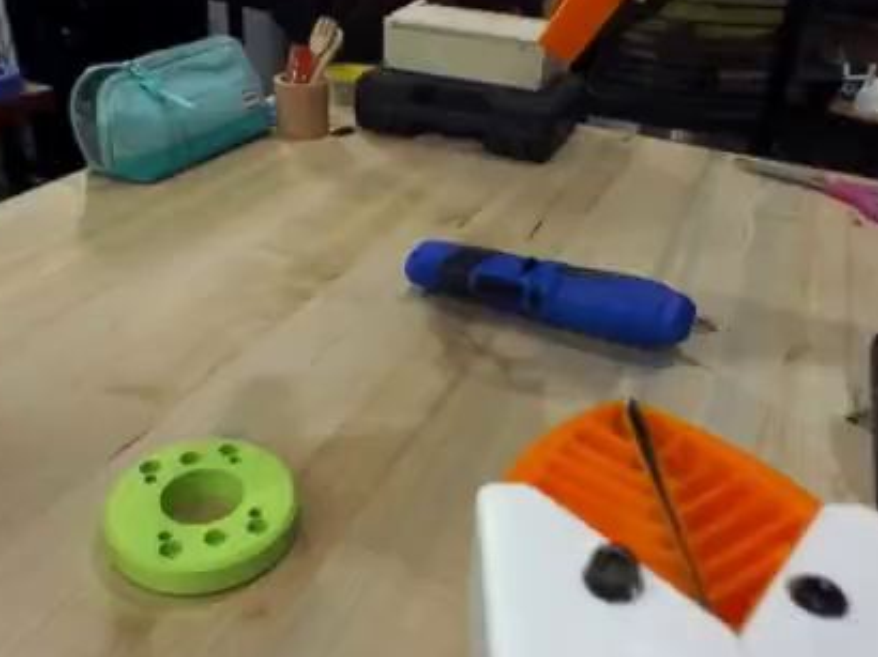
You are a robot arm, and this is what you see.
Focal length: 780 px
- What's the length of the vector from the dark screw near <611, 574> to the teal pouch near <170, 108>? Reply in plain English.
- roughly 71.8 cm
- Can I get the width of the green disc near <202, 501>? Reply in plain English.
- roughly 8.4 cm
- In the actual world, the green disc near <202, 501> is how far from the black case near <521, 120>? Reply in plain English.
- Straight line: 59.2 cm.
- Tell me the distance from the viewpoint to the teal pouch near <170, 108>. Reply in plain English.
- That's 71.4 cm.
- How far back from the lens is the black case near <521, 120>? Reply in plain English.
- It's roughly 82.5 cm from the lens.
